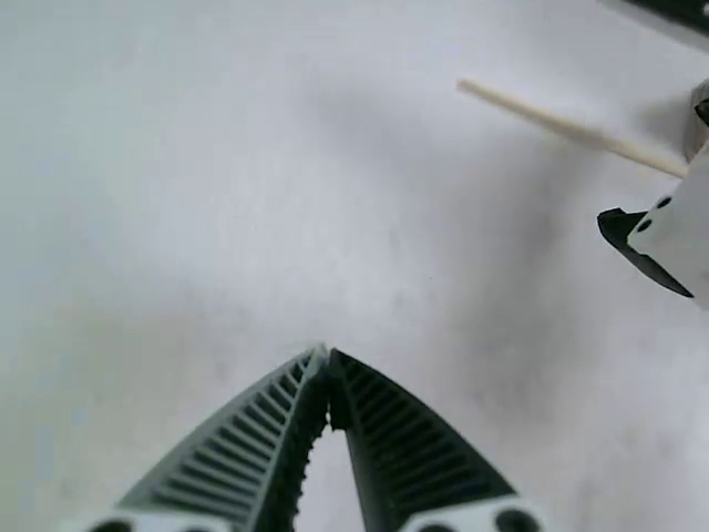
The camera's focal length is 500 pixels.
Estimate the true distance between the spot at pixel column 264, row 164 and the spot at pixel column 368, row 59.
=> The vector from the spot at pixel column 264, row 164 to the spot at pixel column 368, row 59 has a length of 7.9 centimeters.
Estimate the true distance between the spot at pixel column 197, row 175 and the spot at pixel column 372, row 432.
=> The vector from the spot at pixel column 197, row 175 to the spot at pixel column 372, row 432 has a length of 17.4 centimeters.
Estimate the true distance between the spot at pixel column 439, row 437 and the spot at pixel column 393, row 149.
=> The vector from the spot at pixel column 439, row 437 to the spot at pixel column 393, row 149 has a length of 17.0 centimeters.
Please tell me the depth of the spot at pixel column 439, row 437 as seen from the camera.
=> The depth of the spot at pixel column 439, row 437 is 9.5 centimeters.
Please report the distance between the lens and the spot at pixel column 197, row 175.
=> From the viewpoint of this photo, the spot at pixel column 197, row 175 is 23.7 centimeters away.
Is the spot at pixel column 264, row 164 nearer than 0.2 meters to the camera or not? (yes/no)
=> No.
